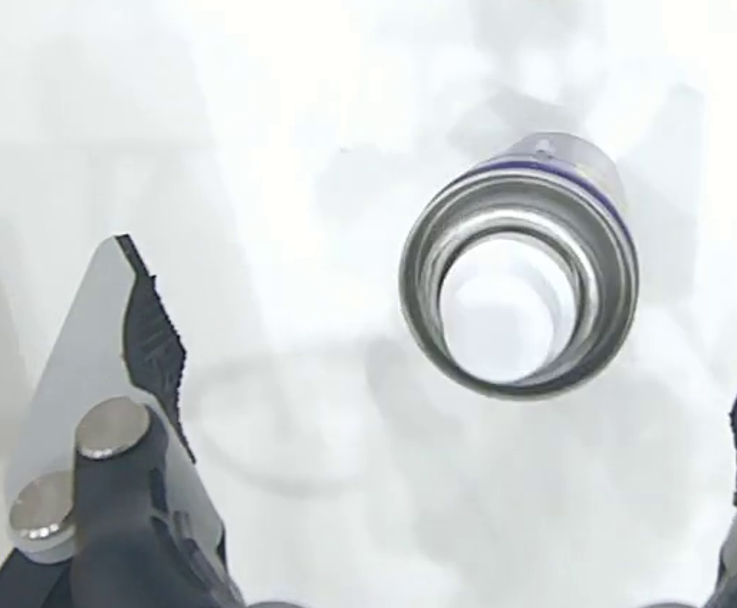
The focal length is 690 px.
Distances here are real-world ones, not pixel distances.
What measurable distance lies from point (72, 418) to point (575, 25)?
159mm

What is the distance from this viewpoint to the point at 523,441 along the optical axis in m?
0.238

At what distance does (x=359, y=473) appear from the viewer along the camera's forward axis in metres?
0.263

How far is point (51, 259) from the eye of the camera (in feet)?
0.904

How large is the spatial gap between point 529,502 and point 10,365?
0.199 meters

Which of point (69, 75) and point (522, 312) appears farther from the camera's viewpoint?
point (69, 75)

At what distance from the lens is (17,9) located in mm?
246

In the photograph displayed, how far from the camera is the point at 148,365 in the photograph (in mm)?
104

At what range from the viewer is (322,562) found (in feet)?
0.921

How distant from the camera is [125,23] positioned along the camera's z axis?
235 mm

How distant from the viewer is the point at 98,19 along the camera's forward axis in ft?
0.778

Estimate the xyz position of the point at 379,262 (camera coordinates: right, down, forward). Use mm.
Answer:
(3, -12, 233)

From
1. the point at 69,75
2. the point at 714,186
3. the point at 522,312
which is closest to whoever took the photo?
the point at 522,312

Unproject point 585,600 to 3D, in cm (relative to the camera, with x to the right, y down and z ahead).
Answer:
(7.4, 10.3, 25.1)

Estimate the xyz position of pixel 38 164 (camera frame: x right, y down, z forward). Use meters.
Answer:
(-0.116, -0.048, 0.264)

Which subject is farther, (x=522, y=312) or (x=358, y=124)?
(x=358, y=124)

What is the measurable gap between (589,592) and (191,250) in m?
0.179

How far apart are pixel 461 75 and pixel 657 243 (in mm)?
79

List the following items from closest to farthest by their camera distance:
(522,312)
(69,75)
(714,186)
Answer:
(522,312)
(714,186)
(69,75)

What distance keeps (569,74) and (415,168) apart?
0.186 feet

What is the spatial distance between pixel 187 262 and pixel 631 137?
0.156 metres

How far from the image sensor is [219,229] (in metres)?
0.249
